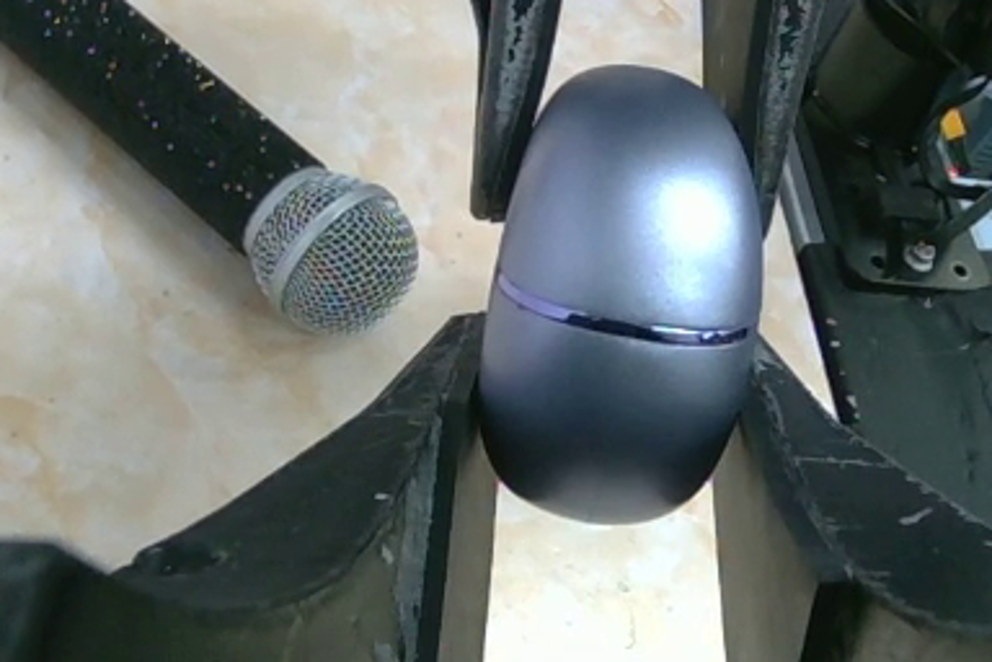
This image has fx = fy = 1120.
the case at 621,288 how wide

2.7 cm

length the case at 621,288 please

4.8 cm

Tell me how far it is between the black microphone at 148,94 and the case at 621,288.

30.0 cm

What's the camera depth reading for the case at 621,288?

10.8 cm

